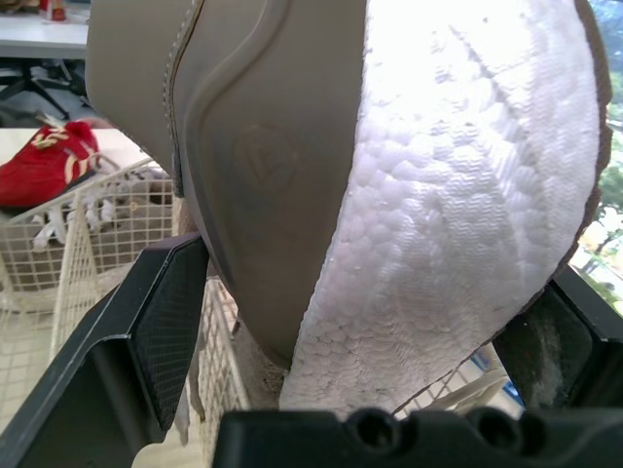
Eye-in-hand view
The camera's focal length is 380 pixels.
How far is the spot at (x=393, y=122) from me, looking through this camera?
0.057m
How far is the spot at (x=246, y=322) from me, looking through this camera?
0.088m
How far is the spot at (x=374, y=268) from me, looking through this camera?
0.062m
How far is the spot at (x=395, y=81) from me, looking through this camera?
0.056m
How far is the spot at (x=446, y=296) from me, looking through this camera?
0.065m
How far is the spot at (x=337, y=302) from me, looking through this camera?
0.067m
